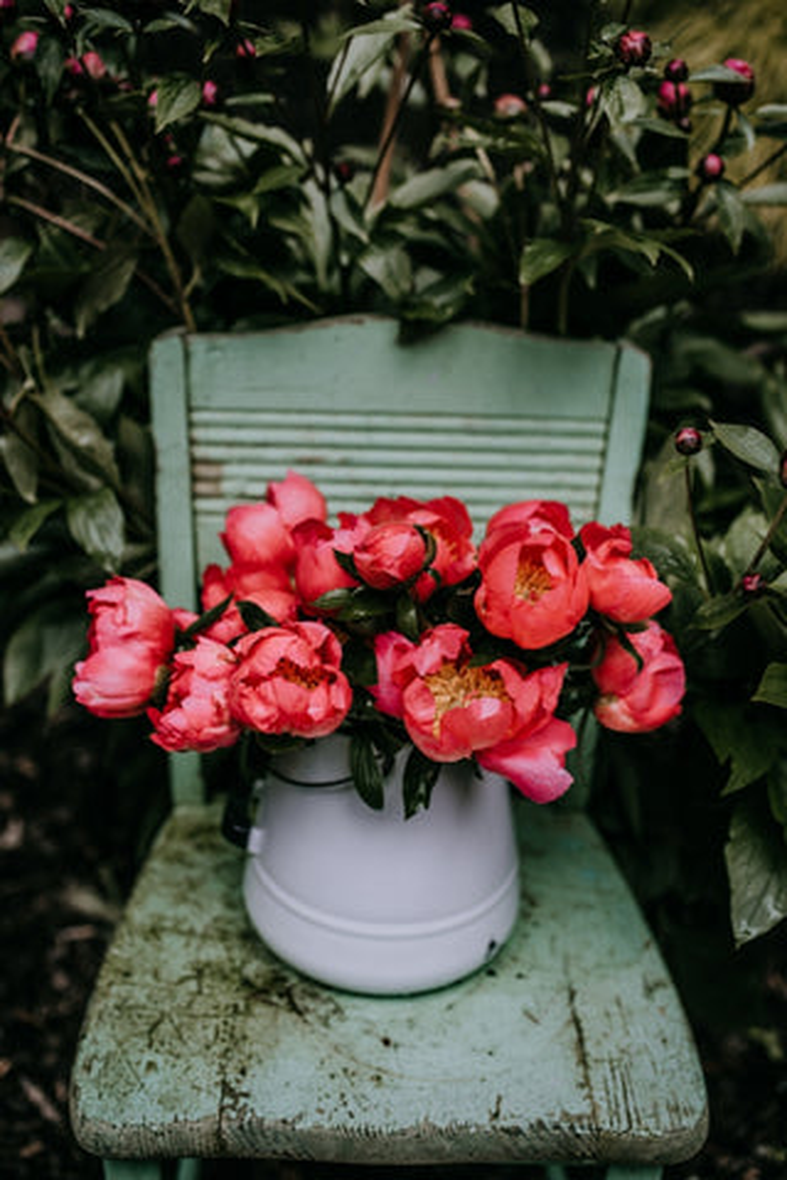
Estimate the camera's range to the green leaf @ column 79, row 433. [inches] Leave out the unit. 48.9
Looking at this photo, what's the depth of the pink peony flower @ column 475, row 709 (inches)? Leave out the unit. 35.4
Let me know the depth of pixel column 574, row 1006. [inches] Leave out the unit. 42.9
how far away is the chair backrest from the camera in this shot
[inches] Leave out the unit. 46.8
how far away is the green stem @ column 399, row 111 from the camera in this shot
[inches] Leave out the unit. 44.5
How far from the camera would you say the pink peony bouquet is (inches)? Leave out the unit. 36.9
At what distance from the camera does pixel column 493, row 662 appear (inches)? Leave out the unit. 36.7
